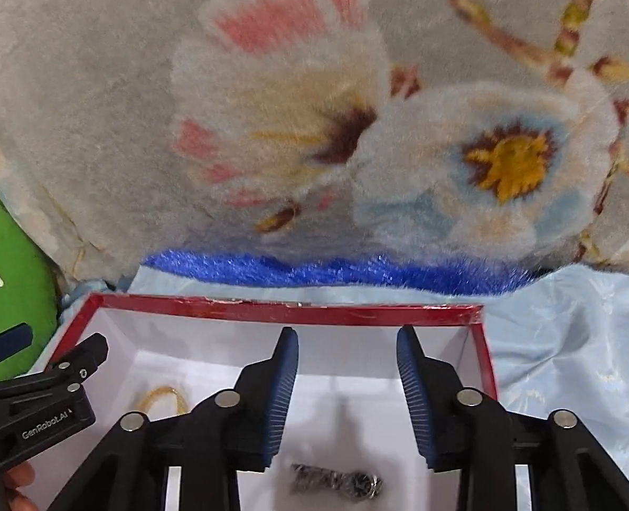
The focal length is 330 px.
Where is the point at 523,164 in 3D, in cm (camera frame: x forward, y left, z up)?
(19.1, -14.6, 6.5)

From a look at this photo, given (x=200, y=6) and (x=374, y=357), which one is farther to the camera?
(x=374, y=357)

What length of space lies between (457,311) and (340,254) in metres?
0.153

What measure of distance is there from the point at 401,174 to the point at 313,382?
0.177 m

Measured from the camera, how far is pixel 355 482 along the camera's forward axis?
0.598 ft

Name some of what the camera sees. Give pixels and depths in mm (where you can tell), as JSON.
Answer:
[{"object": "bangle", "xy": [163, 399]}, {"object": "dark metal wristwatch", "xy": [336, 481], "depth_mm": 186}]

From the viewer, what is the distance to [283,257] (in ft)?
1.075

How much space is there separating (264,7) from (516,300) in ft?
0.949

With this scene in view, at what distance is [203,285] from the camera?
30.9 cm

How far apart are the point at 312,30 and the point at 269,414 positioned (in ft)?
0.626

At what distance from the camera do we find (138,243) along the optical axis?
350 mm

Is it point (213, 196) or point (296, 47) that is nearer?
point (296, 47)

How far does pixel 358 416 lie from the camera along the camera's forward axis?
0.730ft

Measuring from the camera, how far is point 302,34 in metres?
0.162

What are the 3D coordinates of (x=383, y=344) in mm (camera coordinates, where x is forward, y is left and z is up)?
(208, -45, -59)

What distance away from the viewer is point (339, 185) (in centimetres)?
24.8

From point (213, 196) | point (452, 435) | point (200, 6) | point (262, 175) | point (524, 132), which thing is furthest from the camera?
point (213, 196)

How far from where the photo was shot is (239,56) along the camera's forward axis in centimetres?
17.8
